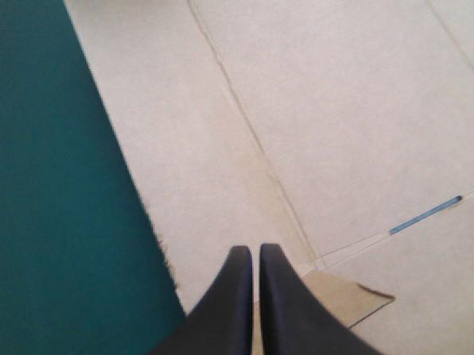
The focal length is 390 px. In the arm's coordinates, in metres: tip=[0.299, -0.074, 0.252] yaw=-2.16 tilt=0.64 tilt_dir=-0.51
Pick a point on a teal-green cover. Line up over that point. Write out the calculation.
Teal-green cover: pixel (89, 299)
Where the gripper would land: (269, 277)
Gap right in the image ~ -0.134 m
Gap up in the image ~ -0.012 m
Image right, in the arm's axes = (cos(yaw), sin(yaw)) = (cos(-2.16), sin(-2.16)) = (-0.556, -0.831)
Image up, in the arm's axes = (-sin(yaw), cos(yaw)) = (0.831, -0.556)
Move = gap right * image right + gap up * image up = -0.134 * (-0.556, -0.831) + (-0.012) * (0.831, -0.556) = (0.065, 0.118) m
New position = tip + move = (0.299, -0.074) + (0.065, 0.118) = (0.364, 0.044) m
Distance to move = sqrt(0.065**2 + 0.118**2) = 0.135 m
Lined up already (within 0.02 m)? 0.135 >= 0.02, so no
